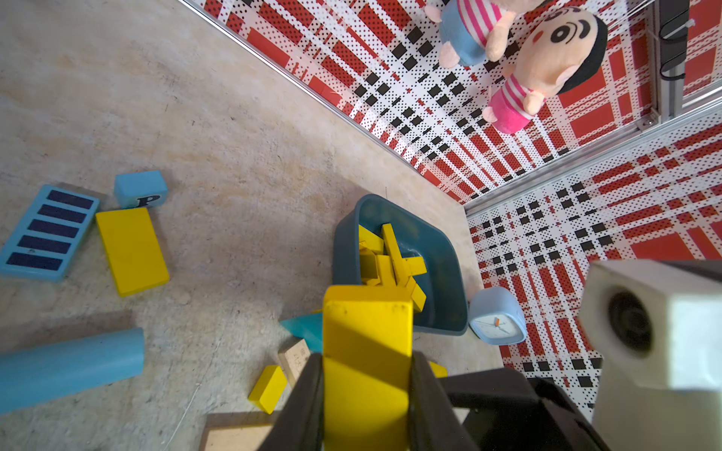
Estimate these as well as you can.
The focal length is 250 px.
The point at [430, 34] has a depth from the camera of 42.6 centimeters.
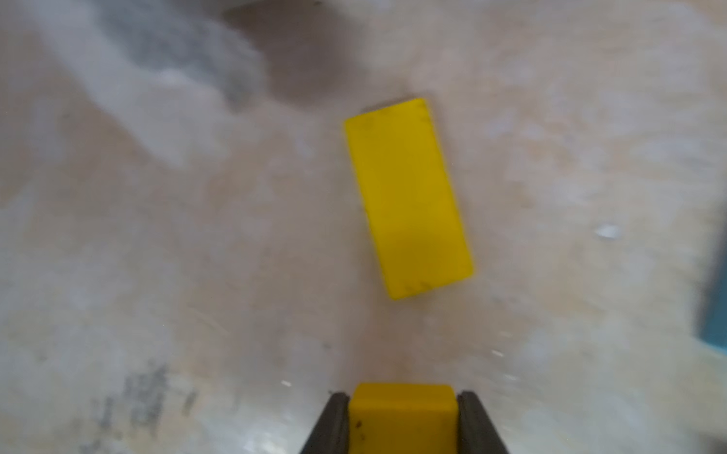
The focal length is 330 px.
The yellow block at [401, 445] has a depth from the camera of 7.8 centimeters.
